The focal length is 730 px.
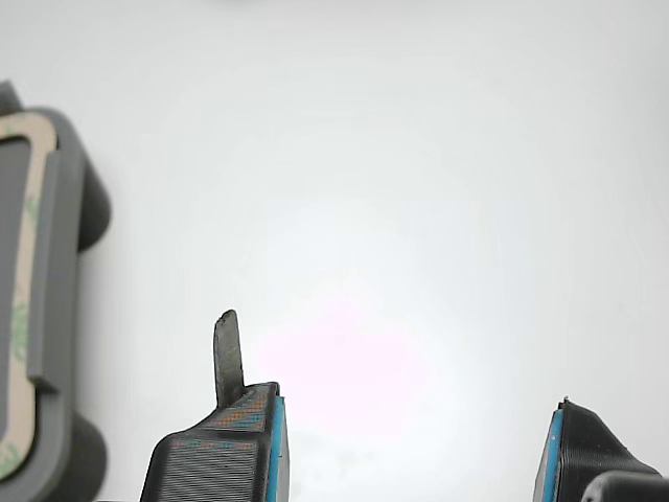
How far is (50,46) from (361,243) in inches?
9.01

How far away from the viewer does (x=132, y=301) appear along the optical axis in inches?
12.11

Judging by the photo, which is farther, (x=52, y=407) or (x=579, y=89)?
(x=579, y=89)

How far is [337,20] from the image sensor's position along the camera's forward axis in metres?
0.379

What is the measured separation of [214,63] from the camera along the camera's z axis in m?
0.366

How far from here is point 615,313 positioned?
0.303 meters

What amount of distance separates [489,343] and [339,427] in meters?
0.072

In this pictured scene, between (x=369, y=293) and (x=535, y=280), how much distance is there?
0.243 ft

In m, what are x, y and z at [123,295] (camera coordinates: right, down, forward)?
(-0.099, 0.012, 0.309)

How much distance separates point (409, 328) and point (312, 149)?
10.0 centimetres

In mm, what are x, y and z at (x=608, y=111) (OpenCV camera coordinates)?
(140, -83, 353)

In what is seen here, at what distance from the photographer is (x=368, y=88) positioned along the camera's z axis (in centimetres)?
35.7

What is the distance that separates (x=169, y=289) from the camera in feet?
1.018

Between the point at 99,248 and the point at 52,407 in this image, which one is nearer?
the point at 52,407

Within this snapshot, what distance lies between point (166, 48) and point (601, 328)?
269 millimetres

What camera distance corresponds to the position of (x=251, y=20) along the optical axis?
380 mm

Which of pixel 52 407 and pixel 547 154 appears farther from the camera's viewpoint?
pixel 547 154

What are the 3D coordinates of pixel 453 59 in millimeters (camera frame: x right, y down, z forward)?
(57, -111, 367)

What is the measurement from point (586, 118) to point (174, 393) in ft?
0.802

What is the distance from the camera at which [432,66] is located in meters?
0.365

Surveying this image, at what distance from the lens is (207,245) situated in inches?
12.57
